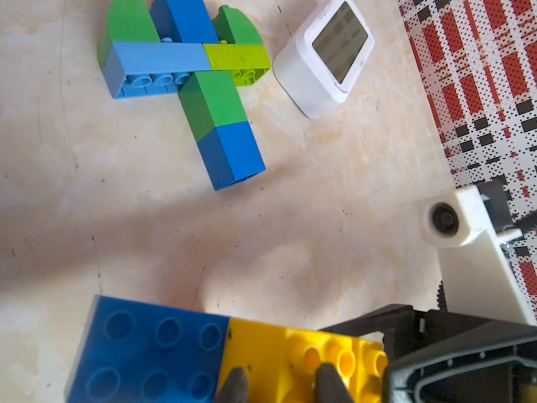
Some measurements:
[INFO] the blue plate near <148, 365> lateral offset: 4 cm to the left
